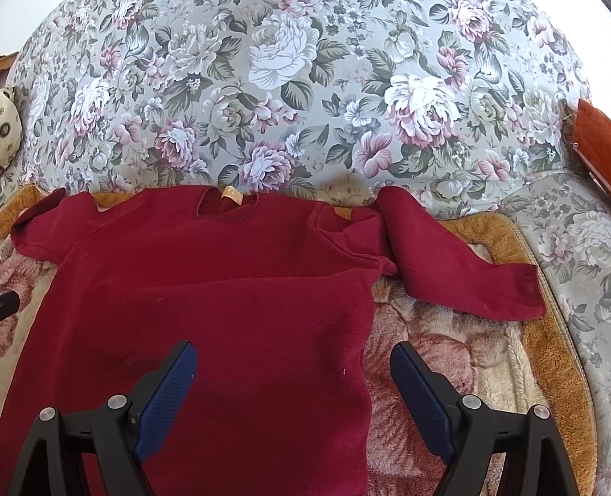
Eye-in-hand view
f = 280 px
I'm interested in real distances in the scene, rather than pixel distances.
- how far away is point [122, 308] from point [99, 278]
- 0.067 m
- Let me check the distance from point [421, 215] to point [441, 111].
- 0.197 m
- For this image, determine the depth of point [112, 138].
- 0.378 m
